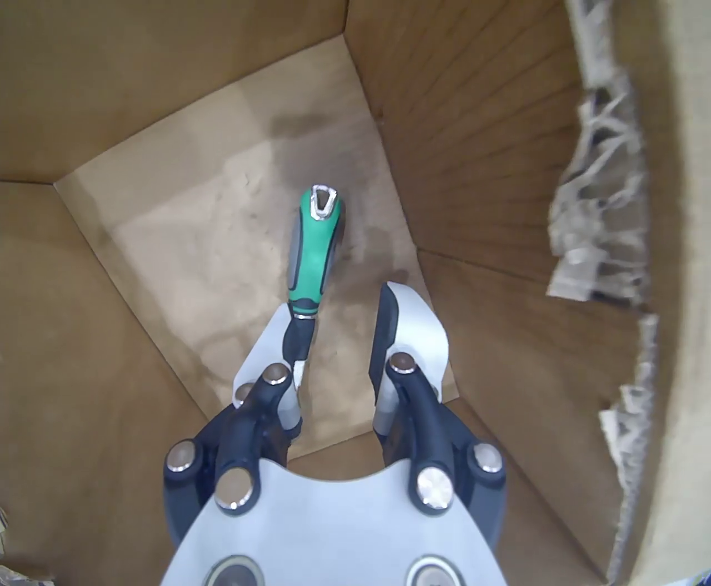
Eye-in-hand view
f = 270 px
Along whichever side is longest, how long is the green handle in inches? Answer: 3.4 in
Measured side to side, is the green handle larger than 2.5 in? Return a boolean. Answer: false
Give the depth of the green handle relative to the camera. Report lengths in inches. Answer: 6.8 in
